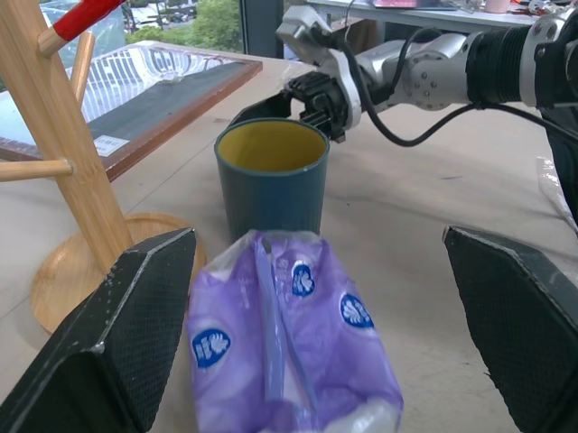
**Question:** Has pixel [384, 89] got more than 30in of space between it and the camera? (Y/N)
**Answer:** N.

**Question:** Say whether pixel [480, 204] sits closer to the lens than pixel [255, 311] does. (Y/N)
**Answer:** N.

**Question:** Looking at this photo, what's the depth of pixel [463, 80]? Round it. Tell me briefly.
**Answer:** Around 11in.

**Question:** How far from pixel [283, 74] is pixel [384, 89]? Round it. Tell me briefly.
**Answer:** Best guess: 13in.

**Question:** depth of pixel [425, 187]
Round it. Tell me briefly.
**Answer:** About 14in from the camera.

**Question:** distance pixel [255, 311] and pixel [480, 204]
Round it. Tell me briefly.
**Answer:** Best guess: 10in.

